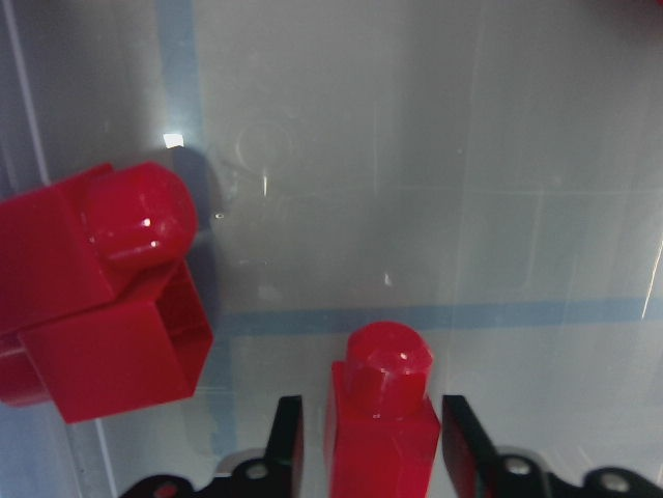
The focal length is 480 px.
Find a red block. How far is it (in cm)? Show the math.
Position in the image: (107, 334)
Edge pixels: (80, 174), (112, 413)
Apparent span = sqrt((112 - 80)^2 + (413 - 174)^2) = 241 px
True span ≈ 6.4 cm
Depth = focal length * true span / apparent span = 480 * 6.4 / 241 = 12.7 cm
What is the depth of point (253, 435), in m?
0.184
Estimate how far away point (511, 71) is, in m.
0.144
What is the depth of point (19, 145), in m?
0.140
